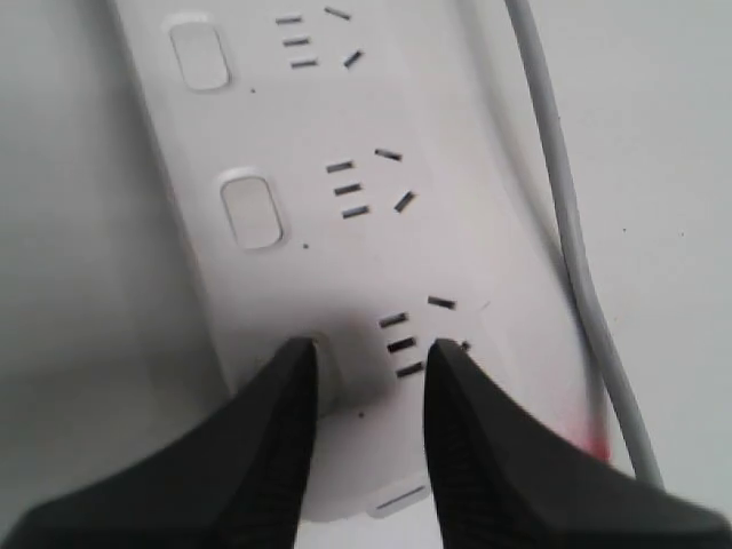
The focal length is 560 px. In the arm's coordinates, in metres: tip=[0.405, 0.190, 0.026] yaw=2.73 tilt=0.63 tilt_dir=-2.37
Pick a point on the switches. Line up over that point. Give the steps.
Switches: pixel (253, 208)
Spot straight below the gripper: (352, 404)
Offset right in the picture ≈ -0.026 m
Offset up in the picture ≈ 0.047 m
Picture right, in the arm's axes = (cos(yaw), sin(yaw)) = (cos(2.73), sin(2.73)) = (-0.916, 0.400)
Picture up, in the arm's axes = (-sin(yaw), cos(yaw)) = (-0.400, -0.916)
Move = offset right × picture right + offset up × picture up = -0.026 × (-0.916, 0.400) + 0.047 × (-0.400, -0.916) = (0.005, -0.053) m
New position = tip + move = (0.405, 0.190) + (0.005, -0.053) = (0.410, 0.137) m
Length of the move = √(0.005² + (-0.053)²) = 0.053 m
Lined up before moving (within 0.02 m)? 0.053 ≥ 0.02, so no
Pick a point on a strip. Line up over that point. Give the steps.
Strip: pixel (344, 264)
Spot straight below the gripper: (352, 404)
Offset right in the picture ≈ -0.003 m
Offset up in the picture ≈ 0.034 m
Picture right, in the arm's axes = (cos(yaw), sin(yaw)) = (cos(2.73), sin(2.73)) = (-0.916, 0.400)
Picture up, in the arm's axes = (-sin(yaw), cos(yaw)) = (-0.400, -0.916)
Move = offset right × picture right + offset up × picture up = -0.003 × (-0.916, 0.400) + 0.034 × (-0.400, -0.916) = (-0.011, -0.032) m
New position = tip + move = (0.405, 0.190) + (-0.011, -0.032) = (0.394, 0.158) m
Length of the move = √((-0.011)² + (-0.032)²) = 0.034 m
Lined up before moving (within 0.02 m)? 0.034 ≥ 0.02, so no
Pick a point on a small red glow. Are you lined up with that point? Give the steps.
Small red glow: pixel (589, 434)
Spot straight below the gripper: (352, 404)
Offset right in the picture ≈ 0.089 m
Offset up in the picture ≈ -0.010 m
Picture right, in the arm's axes = (cos(yaw), sin(yaw)) = (cos(2.73), sin(2.73)) = (-0.916, 0.400)
Picture up, in the arm's axes = (-sin(yaw), cos(yaw)) = (-0.400, -0.916)
Move = offset right × picture right + offset up × picture up = 0.089 × (-0.916, 0.400) + (-0.010) × (-0.400, -0.916) = (-0.078, 0.045) m
New position = tip + move = (0.405, 0.190) + (-0.078, 0.045) = (0.327, 0.235) m
Length of the move = √((-0.078)² + 0.045²) = 0.090 m
Lined up (within 0.02 m)? 0.090 ≥ 0.02, so no
